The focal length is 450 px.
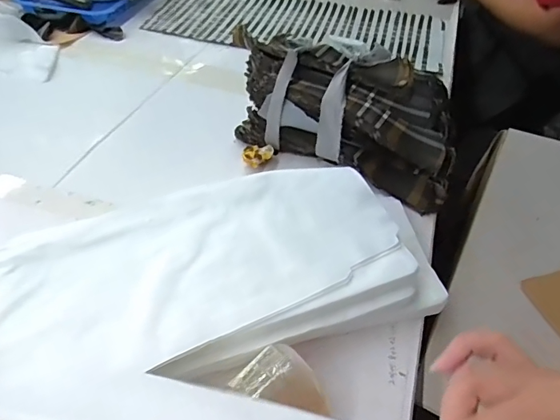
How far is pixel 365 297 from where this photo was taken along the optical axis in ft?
1.338

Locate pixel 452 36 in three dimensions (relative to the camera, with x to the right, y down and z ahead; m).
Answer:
(0.332, -0.335, 0.858)

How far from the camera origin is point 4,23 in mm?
799

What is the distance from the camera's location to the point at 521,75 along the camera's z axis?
1.053 metres

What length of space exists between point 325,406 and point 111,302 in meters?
0.199

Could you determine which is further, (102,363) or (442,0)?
(442,0)

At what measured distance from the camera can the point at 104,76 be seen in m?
0.741

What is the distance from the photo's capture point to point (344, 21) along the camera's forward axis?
92.7 centimetres

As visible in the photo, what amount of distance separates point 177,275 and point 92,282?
0.074 m

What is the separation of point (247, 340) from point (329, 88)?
319mm

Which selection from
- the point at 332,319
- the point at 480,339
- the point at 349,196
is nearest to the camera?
the point at 480,339

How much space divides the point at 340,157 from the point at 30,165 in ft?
1.320

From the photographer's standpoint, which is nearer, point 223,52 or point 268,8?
point 223,52

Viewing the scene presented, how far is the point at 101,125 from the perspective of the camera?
2.096 feet

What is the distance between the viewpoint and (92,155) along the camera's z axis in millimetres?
596

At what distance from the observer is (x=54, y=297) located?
38.5 cm

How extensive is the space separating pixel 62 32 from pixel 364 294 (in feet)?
2.528

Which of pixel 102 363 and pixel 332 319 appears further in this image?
pixel 332 319

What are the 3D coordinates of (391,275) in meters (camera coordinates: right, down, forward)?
(0.102, 0.061, 0.409)

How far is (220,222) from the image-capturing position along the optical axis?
0.438 meters

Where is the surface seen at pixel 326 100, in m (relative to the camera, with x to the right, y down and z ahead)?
(0.056, -0.134, 0.544)

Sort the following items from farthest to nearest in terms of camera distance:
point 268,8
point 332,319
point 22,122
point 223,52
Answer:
point 268,8
point 223,52
point 22,122
point 332,319

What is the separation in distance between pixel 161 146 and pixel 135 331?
0.310 metres
